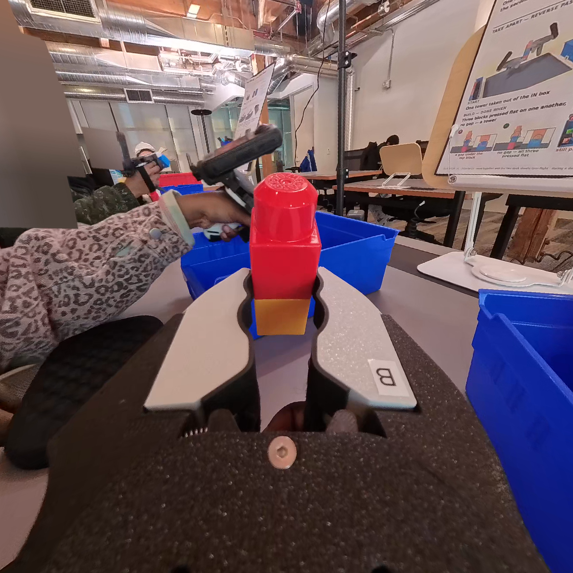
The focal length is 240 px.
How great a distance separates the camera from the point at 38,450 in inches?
7.41

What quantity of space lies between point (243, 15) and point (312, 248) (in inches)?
239.25

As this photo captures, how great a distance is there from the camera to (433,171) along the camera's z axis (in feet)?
1.444

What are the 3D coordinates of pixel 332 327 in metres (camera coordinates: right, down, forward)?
(0.017, 0.015, 0.087)

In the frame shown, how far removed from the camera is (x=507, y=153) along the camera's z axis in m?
0.348

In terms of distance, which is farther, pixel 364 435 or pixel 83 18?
pixel 83 18

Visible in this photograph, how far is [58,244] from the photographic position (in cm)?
28.4

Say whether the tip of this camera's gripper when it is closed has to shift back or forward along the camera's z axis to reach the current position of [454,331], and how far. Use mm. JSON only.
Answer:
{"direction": "forward", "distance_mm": 163}

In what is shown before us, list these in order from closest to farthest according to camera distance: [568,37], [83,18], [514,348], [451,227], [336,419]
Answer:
[336,419]
[514,348]
[568,37]
[451,227]
[83,18]

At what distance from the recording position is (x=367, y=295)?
397 millimetres

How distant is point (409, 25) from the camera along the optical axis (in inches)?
156.41

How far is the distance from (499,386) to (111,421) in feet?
0.734

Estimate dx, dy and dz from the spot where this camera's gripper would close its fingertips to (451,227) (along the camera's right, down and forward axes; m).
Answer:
(0.970, -0.338, 1.262)

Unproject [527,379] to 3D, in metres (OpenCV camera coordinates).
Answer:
(0.138, 0.053, 0.138)

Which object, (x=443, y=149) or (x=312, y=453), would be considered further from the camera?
(x=443, y=149)

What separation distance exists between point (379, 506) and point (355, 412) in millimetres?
22

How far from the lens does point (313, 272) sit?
0.379ft

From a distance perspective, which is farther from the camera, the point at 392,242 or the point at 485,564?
the point at 392,242

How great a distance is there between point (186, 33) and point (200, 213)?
5059 millimetres

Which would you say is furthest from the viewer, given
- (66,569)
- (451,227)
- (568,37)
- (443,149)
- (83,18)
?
(83,18)

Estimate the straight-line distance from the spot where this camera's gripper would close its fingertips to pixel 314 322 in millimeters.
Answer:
45

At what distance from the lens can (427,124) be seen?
413.5 centimetres

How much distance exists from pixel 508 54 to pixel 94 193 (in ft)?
3.361

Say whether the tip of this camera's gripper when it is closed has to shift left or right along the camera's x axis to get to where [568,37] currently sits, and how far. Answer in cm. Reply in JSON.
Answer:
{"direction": "right", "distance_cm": 34.9}

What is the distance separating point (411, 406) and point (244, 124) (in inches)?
55.93

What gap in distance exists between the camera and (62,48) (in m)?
4.163

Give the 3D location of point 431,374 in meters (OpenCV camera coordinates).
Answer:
(0.043, 0.026, 0.071)
